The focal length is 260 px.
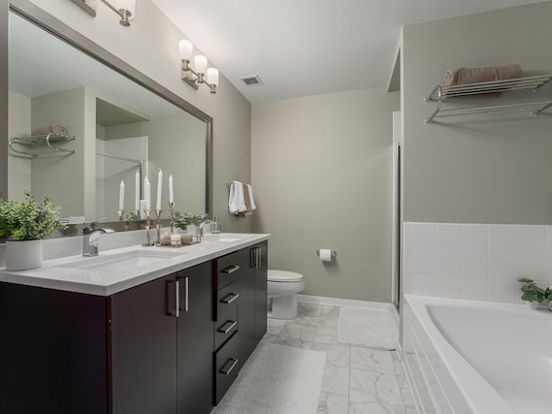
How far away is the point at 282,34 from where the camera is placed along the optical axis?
1951 millimetres

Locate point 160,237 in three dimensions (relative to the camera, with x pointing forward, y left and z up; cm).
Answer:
(163, 73, -19)

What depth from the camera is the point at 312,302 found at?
298 cm

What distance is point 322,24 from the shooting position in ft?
6.10

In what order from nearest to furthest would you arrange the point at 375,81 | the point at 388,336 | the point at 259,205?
the point at 388,336
the point at 375,81
the point at 259,205

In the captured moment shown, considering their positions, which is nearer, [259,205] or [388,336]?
[388,336]

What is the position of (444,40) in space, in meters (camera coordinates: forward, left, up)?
(1.79, -1.13, 1.12)

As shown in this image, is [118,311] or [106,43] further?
[106,43]

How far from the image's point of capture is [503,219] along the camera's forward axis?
67.6 inches

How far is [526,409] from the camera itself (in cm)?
121

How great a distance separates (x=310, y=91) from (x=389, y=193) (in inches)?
55.0

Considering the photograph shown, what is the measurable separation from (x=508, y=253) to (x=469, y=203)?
0.39m

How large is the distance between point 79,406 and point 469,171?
2.27 m

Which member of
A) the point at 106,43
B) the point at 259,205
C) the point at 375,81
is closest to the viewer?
the point at 106,43

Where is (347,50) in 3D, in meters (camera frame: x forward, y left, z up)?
(2.18, -0.59, 1.29)

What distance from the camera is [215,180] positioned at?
2393 millimetres

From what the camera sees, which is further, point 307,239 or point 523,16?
point 307,239

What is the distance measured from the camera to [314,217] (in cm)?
298

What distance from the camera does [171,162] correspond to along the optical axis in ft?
6.00

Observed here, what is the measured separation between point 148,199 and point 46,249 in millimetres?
614

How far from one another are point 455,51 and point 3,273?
262cm

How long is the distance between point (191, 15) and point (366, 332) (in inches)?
110

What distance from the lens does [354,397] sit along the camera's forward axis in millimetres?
1506
